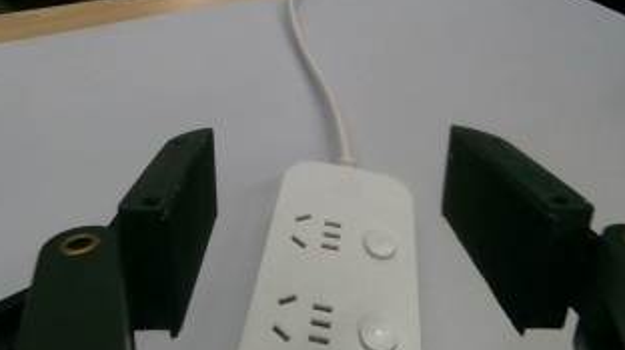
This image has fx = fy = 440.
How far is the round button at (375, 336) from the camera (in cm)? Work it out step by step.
Real size ≈ 1.3 cm
Edge pixels: (365, 347), (389, 322)
Apparent size = √((389 − 365)² + (347 − 322)²) = 35 px
Depth = focal length × real size / apparent size = 440 × 1.3 / 35 = 16.3 cm
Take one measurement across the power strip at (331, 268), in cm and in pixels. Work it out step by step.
Real size ≈ 6.7 cm
Edge pixels: (261, 268), (415, 268)
Apparent size = 415 − 261 = 154 px
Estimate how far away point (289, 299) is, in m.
0.174
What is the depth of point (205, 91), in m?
0.323
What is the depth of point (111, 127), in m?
0.285
